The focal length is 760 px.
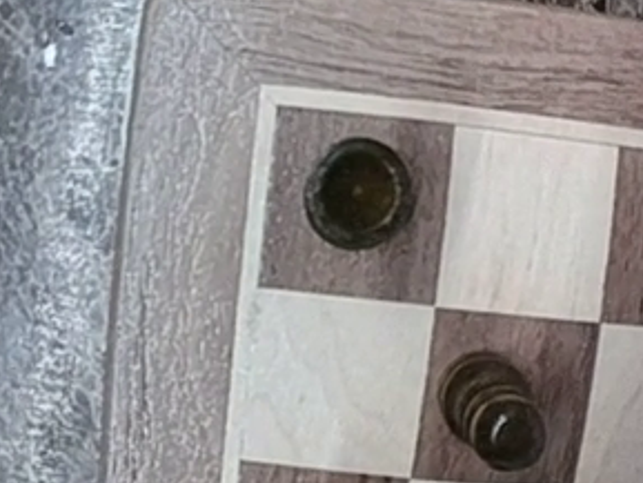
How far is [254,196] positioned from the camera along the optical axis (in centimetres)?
12.7

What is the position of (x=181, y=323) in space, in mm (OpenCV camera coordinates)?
(-24, 14, 128)

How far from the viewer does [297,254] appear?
0.418ft

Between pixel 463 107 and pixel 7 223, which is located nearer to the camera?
pixel 463 107

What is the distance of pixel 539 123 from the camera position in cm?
12.6

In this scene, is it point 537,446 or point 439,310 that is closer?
point 537,446

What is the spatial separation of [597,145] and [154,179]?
0.076 meters

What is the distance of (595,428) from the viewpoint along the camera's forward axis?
127 mm

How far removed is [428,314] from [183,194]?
46 mm

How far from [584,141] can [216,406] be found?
0.255 ft

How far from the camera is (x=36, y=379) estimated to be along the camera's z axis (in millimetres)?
154

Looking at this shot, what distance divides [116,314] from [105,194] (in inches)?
1.31

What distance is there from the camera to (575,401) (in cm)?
12.7

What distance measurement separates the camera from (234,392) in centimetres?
12.9

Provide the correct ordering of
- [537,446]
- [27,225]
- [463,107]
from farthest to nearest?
[27,225]
[463,107]
[537,446]

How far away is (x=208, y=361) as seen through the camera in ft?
0.421

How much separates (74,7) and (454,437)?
0.114 m

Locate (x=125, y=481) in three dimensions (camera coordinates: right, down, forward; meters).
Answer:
(-0.035, 0.043, 0.130)

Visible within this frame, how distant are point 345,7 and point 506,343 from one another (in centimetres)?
6.3

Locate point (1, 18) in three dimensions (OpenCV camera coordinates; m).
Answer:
(-0.069, -0.048, 0.151)

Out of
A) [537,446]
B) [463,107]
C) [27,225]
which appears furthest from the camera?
[27,225]

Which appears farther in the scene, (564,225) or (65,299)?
(65,299)

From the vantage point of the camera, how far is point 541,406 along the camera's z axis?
0.418 ft
